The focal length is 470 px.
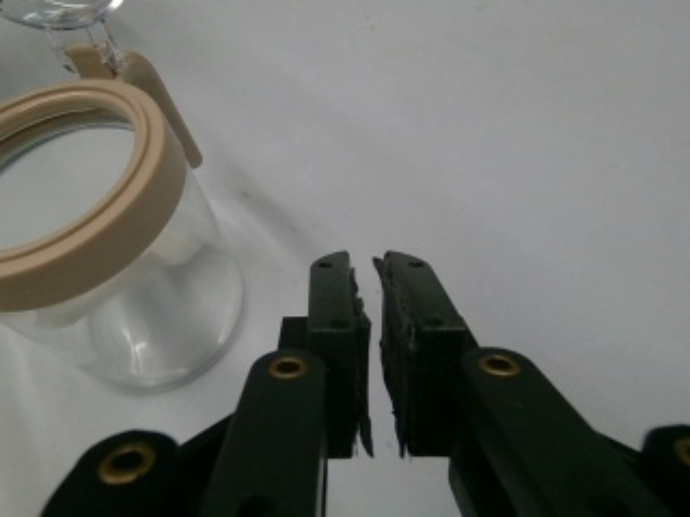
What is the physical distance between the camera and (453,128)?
0.252 m

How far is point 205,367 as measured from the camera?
0.191 meters

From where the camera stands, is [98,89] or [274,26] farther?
[274,26]

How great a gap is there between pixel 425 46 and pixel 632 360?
0.214 meters

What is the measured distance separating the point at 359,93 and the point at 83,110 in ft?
0.532

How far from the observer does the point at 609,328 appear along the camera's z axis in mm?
181

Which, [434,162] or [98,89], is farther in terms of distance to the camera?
[434,162]

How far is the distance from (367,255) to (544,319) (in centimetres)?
7.7

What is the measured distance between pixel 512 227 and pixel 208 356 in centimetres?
14.4

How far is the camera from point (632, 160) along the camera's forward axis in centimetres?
22.7

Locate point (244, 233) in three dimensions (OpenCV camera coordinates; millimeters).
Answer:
(-49, -12, 227)

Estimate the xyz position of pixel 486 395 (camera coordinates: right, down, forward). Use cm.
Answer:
(1.9, 1.8, 6.4)

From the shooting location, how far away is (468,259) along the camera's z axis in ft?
0.675

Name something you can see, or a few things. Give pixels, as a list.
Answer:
- beige sealing ring (33, 216)

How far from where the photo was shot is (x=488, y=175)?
0.231m

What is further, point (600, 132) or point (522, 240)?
point (600, 132)

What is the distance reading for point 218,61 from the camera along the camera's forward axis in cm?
30.8

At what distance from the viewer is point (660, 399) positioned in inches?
6.48
